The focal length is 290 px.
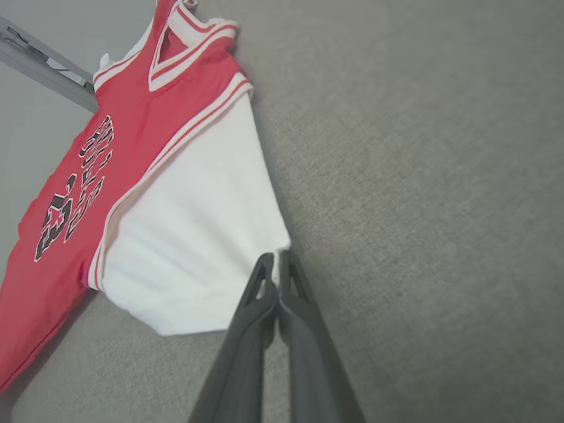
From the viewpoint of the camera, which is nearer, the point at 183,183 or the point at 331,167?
the point at 331,167

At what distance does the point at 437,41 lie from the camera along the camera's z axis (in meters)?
0.116

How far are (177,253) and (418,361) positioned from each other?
11.3cm

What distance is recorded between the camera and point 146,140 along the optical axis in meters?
0.206

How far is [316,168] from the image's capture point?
126mm

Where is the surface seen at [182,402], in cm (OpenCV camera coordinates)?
(-4.4, 8.5, 12.0)

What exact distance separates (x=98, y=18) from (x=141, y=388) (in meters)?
0.651

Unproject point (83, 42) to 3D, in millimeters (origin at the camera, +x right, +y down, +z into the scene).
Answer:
(-377, -322, 554)

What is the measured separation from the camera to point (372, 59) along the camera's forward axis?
13.2 cm

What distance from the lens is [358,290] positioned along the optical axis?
0.096m

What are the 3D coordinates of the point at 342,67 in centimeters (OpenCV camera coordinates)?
(2.8, -6.7, 14.1)

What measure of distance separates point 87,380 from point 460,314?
205mm

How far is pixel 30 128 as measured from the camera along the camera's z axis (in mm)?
615

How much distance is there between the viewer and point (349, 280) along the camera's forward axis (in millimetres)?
99

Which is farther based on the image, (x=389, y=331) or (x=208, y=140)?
(x=208, y=140)

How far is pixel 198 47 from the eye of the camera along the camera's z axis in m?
0.196

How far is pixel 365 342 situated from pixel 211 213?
0.090m

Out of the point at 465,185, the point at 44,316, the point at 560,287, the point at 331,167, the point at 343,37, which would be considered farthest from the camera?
the point at 44,316

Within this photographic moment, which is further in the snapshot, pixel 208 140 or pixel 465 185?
pixel 208 140

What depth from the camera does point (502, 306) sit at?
0.245ft

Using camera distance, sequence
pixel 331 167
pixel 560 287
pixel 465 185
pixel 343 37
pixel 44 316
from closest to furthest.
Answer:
1. pixel 560 287
2. pixel 465 185
3. pixel 331 167
4. pixel 343 37
5. pixel 44 316

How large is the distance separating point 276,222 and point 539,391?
93mm

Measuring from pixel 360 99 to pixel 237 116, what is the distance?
6.4cm
